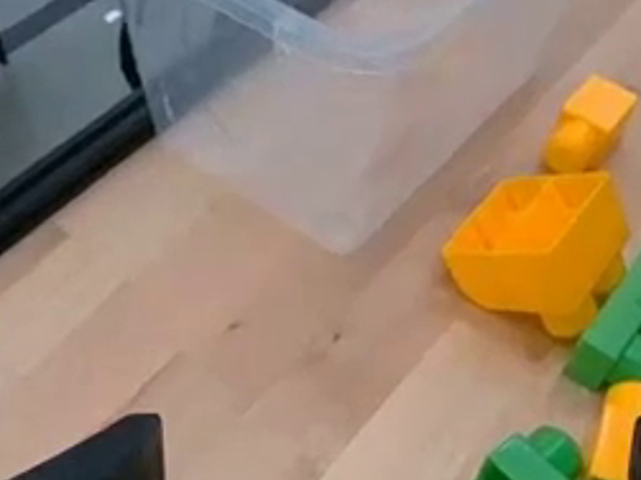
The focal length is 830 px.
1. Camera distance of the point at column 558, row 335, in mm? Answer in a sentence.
Measured from the camera, the point at column 558, row 335 is 405 millimetres away.
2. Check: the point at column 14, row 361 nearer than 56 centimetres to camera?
Yes
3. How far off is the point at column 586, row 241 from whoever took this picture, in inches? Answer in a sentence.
The camera sees the point at column 586, row 241 at a depth of 15.3 inches.
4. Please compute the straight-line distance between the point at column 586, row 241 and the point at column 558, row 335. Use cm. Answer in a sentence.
Taking depth into account, the point at column 586, row 241 and the point at column 558, row 335 are 4.9 centimetres apart.
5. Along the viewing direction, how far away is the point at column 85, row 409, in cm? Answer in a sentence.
The point at column 85, row 409 sits 37.9 centimetres from the camera.
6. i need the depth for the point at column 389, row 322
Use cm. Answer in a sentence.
From the viewpoint of this photo, the point at column 389, row 322 is 41.5 centimetres away.
